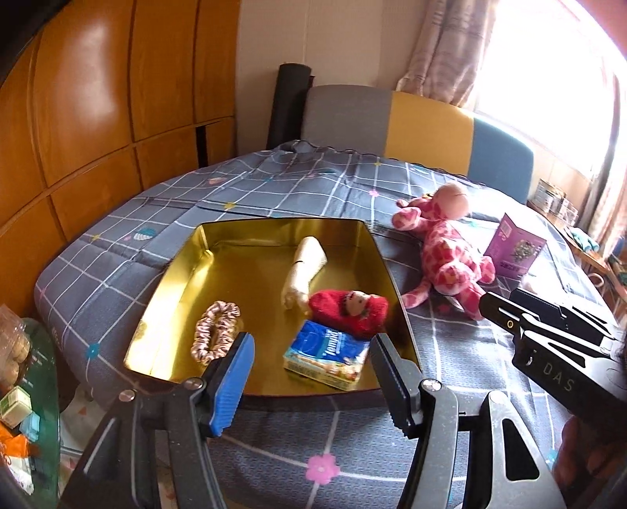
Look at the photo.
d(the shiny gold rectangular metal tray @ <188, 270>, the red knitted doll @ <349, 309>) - 24.2 cm
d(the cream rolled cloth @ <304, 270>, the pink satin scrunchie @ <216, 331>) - 12.7 cm
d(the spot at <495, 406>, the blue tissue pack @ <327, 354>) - 17.5 cm
